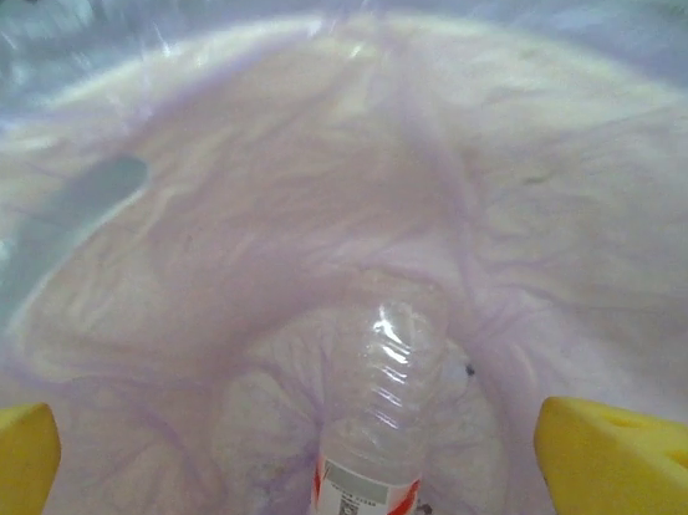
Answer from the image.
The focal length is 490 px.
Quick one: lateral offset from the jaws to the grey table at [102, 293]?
Grey table not found.
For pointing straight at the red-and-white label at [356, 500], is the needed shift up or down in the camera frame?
Down.
